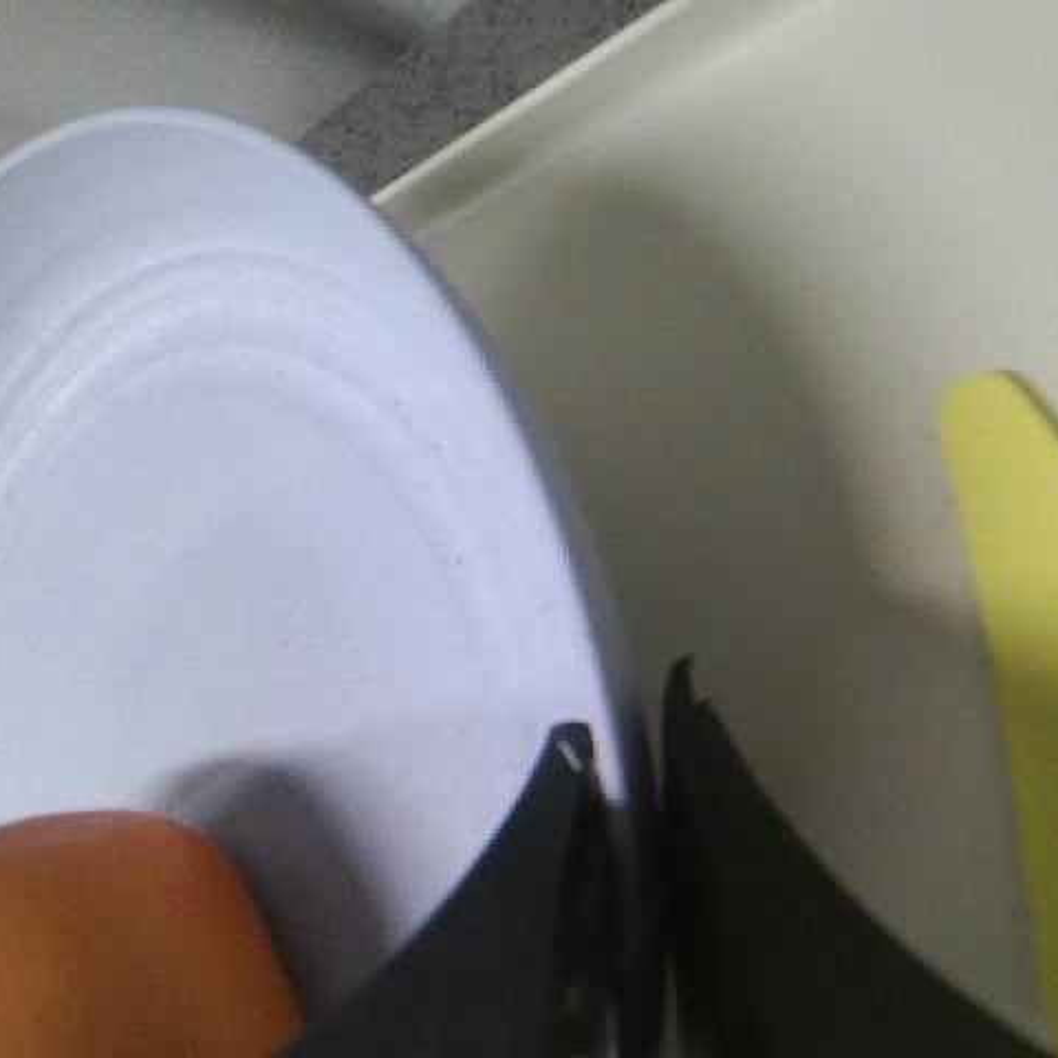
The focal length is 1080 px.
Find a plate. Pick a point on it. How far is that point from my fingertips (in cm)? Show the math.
Where the fingertips would meet: pixel (644, 801), depth ~ 11.7 cm
Plate: pixel (263, 585), depth ~ 17.0 cm
Ahead = object depth - fingertip depth = 17.0 - 11.7 = 5.3 cm
Right of the fingertips ~ -5.8 cm
Down from the fingertips ~ -1.9 cm
Total distance = sqrt(ahead**2 + right**2 + down**2) = sqrt(5.3**2 + (-5.8)**2 + (-1.9)**2) = 8.1 cm
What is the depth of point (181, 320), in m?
0.180
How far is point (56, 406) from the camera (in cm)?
20.2
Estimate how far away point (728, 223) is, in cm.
18.7
